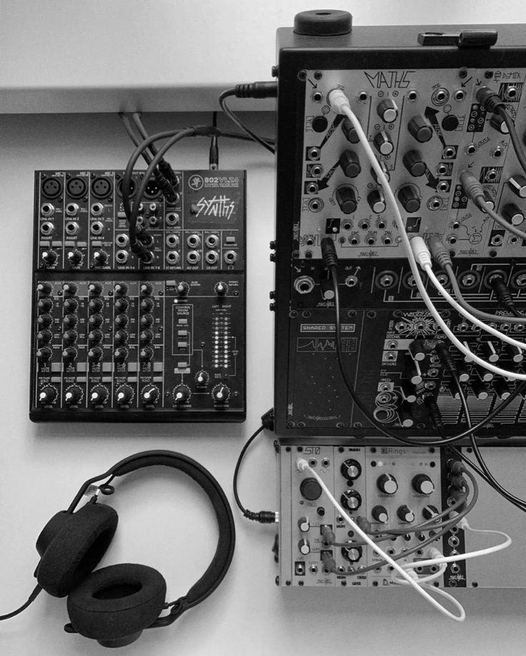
For the headphone ear cup at (117, 603), the width is 10.3 cm.
The headphone headband is approximately 16.8 cm in width.
The depth of the headphone ear cup at (117, 603) is 72.0 cm.
The real width of the mackie 802vlz4 mixer at (137, 304) is roughly 23.7 cm.
